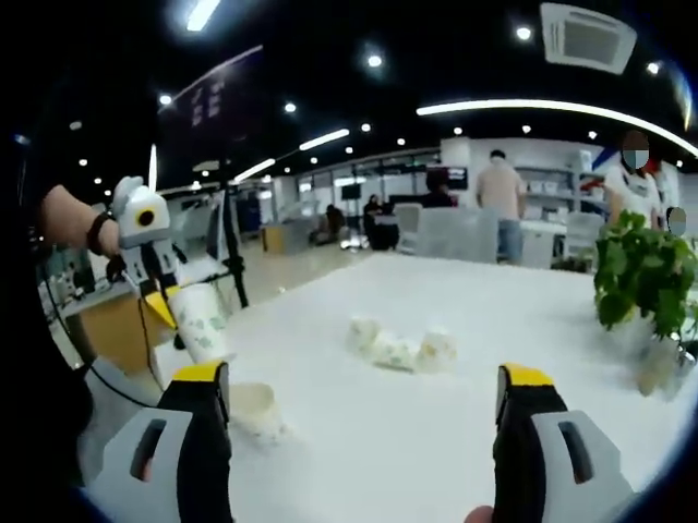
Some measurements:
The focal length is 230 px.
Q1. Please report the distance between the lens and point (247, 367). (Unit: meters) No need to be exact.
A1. 0.41 m

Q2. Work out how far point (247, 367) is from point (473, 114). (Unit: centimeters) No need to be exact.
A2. 506 cm

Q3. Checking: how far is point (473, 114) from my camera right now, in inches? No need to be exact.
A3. 136 in

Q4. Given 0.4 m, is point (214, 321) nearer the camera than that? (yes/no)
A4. yes

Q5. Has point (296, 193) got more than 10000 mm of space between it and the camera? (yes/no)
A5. no

